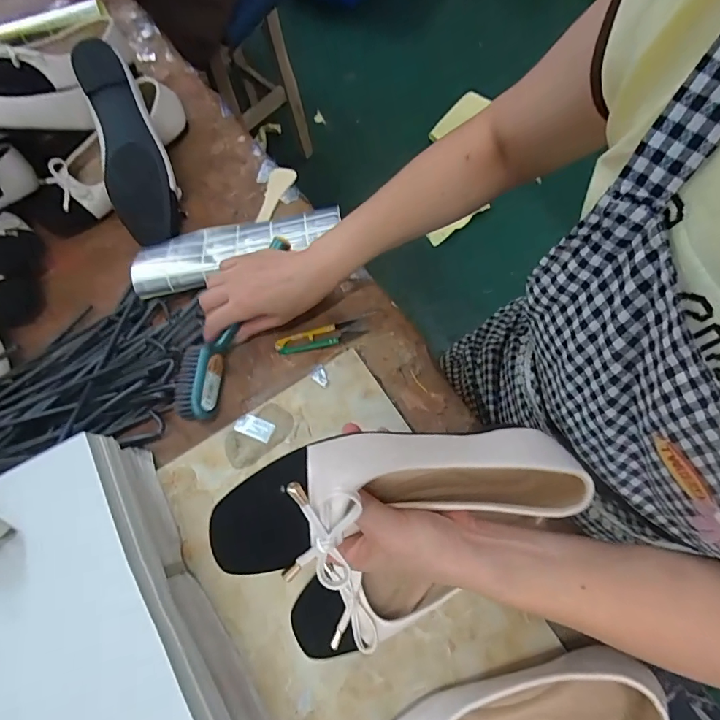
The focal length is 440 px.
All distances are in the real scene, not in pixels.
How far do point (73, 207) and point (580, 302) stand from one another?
2.030 ft

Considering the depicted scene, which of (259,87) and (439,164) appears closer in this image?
(439,164)

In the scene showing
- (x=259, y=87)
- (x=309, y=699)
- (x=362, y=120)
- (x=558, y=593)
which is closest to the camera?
(x=558, y=593)

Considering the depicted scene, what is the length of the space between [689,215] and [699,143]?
1.26 inches

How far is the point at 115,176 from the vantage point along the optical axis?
53.1 centimetres

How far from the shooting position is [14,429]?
46.8cm

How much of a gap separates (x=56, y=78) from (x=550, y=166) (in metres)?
0.590

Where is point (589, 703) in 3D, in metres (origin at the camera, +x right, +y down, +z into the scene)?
(0.179, 0.268, 0.327)

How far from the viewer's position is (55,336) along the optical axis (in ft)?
1.803

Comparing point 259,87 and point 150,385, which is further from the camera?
point 259,87

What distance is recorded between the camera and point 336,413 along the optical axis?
0.449 meters

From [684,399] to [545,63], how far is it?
0.939 ft

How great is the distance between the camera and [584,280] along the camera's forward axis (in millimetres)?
266

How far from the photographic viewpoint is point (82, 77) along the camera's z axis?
0.529 metres

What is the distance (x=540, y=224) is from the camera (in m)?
1.271

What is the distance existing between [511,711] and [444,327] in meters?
1.094

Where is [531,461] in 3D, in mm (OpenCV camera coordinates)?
(110, 65, 275)

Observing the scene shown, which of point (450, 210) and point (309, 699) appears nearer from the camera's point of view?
point (309, 699)

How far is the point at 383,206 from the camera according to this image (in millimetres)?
436

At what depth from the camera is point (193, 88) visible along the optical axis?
0.678 m

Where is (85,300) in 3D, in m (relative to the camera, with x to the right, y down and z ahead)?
(-0.344, -0.074, 0.562)

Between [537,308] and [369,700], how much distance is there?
1.149ft

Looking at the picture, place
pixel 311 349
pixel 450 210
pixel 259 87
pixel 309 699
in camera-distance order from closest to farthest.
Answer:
pixel 309 699 → pixel 450 210 → pixel 311 349 → pixel 259 87
